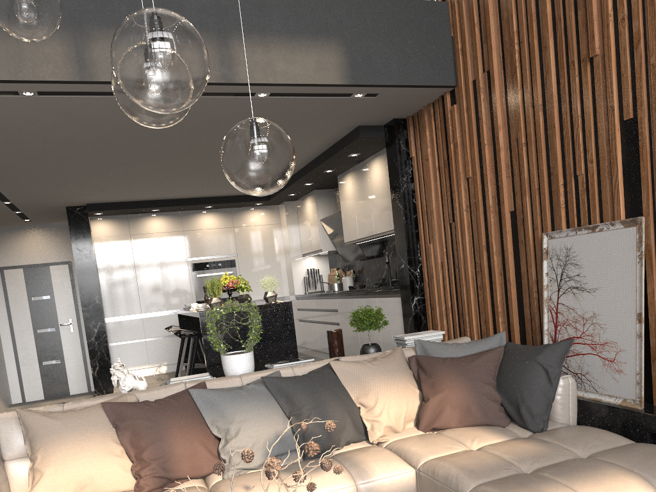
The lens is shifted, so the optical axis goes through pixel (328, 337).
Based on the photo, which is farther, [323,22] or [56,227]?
[56,227]

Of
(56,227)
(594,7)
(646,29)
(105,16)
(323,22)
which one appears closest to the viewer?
(646,29)

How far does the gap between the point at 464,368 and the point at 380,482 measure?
0.96 m

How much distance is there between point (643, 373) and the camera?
2.92m

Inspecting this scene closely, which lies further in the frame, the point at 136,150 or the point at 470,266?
the point at 136,150

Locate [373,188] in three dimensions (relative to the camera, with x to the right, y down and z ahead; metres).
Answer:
(0.48, -1.57, 5.92)

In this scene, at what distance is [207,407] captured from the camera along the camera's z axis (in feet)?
9.88

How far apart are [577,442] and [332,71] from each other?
2858 mm

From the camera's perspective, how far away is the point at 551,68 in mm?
3305

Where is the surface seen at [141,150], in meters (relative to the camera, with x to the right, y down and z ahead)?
(-1.66, -1.67, 5.00)

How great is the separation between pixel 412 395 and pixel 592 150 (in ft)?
5.60

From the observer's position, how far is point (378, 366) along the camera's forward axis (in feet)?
11.0

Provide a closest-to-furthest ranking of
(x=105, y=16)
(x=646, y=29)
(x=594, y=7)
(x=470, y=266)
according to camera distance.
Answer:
(x=646, y=29) → (x=594, y=7) → (x=105, y=16) → (x=470, y=266)

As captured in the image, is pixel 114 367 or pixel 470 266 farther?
pixel 470 266

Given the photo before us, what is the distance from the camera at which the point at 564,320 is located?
11.2ft

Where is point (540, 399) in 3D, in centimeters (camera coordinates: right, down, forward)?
(116, 34, 307)

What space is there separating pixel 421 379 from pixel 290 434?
0.89 meters

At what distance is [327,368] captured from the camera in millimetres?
3382

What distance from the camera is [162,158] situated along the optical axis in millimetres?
5381

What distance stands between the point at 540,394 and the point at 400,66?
100 inches

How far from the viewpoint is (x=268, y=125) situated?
1710mm

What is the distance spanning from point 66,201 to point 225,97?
3.98 m

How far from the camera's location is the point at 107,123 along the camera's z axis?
417cm
